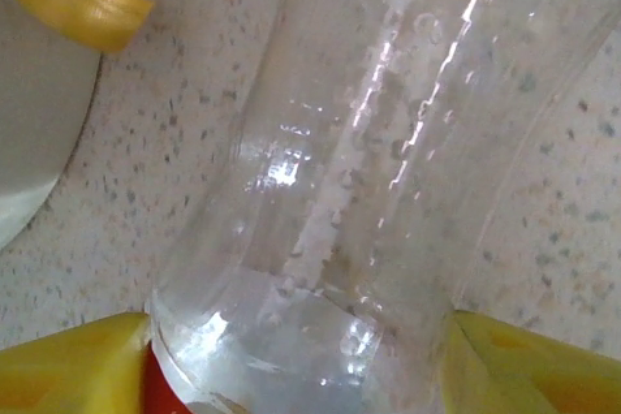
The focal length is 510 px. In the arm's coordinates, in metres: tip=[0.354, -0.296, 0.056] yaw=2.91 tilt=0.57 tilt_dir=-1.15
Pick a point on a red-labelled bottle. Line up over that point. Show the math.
Red-labelled bottle: at (315, 272)
Going straight down, the gripper lands at: (295, 340)
Error right in the image ~ -0.008 m (measured in the arm's xy plane; from this camera angle, the point appears right of the landing spot)
Error up in the image ~ 0.003 m
Image right, in the arm's axes = (cos(yaw), sin(yaw)) = (cos(2.91), sin(2.91)) = (-0.973, 0.230)
Image up, in the arm's axes = (-sin(yaw), cos(yaw)) = (-0.230, -0.973)
Move = error right * image right + error up * image up = -0.008 * (-0.973, 0.230) + 0.003 * (-0.230, -0.973) = (0.007, -0.005) m
New position = tip + move = (0.354, -0.296) + (0.007, -0.005) = (0.361, -0.301) m
Length of the move = sqrt(0.007**2 + (-0.005)**2) = 0.009 m
Already lined up (within 0.02 m)? 0.009 < 0.02, so yes
